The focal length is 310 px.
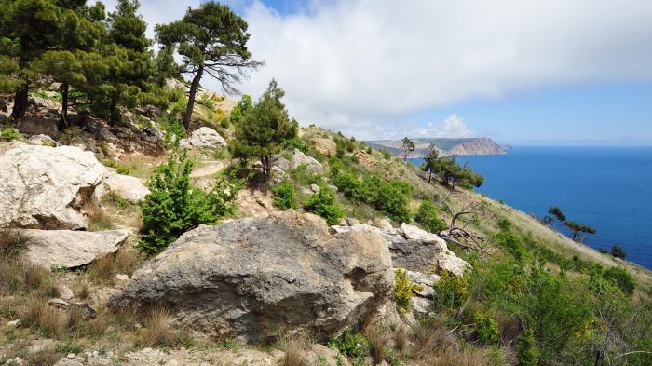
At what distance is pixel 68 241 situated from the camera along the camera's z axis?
228 inches

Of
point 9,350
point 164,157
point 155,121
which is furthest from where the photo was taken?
point 155,121

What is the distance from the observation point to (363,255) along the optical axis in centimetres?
582

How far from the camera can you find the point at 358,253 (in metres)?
5.82

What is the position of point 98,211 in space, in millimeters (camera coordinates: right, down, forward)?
(-5755, 730, 7742)

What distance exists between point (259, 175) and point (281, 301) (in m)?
11.1

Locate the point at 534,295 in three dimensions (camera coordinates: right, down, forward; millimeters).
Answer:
(5983, 3239, 8805)

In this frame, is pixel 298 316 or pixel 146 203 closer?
pixel 298 316

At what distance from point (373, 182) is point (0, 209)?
1882cm

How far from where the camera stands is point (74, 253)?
572cm

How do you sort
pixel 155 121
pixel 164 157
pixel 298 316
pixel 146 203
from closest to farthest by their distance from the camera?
pixel 298 316
pixel 146 203
pixel 164 157
pixel 155 121

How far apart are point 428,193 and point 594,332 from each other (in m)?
27.1

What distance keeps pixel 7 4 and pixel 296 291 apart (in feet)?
43.9

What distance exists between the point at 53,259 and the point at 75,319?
1.85 meters

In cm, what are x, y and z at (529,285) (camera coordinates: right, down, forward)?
(717, 361, 1080)

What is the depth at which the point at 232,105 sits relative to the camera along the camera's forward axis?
32.5 metres

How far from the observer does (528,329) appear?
743cm

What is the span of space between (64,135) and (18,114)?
1542 mm

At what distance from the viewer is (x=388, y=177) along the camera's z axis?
31.5 metres

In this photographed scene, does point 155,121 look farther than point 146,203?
Yes

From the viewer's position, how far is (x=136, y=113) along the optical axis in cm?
1797

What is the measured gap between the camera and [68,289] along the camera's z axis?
5129 mm

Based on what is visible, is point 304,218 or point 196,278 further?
point 304,218
